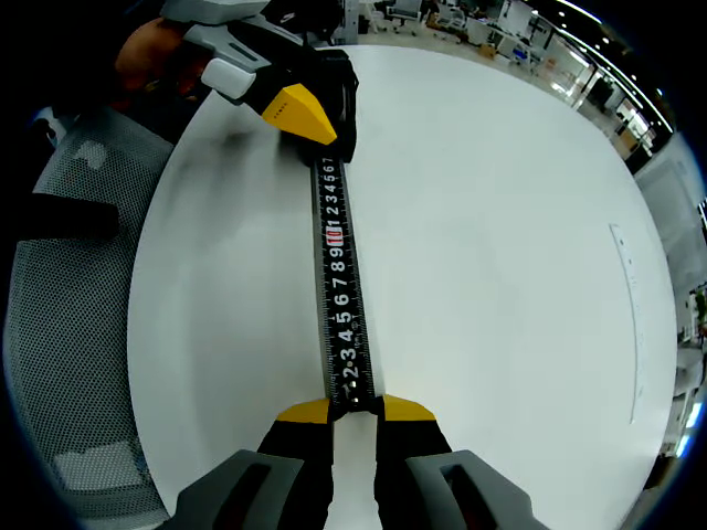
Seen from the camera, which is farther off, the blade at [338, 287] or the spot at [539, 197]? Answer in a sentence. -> I'd go with the spot at [539, 197].
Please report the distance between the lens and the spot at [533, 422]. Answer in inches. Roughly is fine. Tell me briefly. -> Somewhere near 5 inches.
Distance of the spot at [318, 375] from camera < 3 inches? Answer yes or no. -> No.
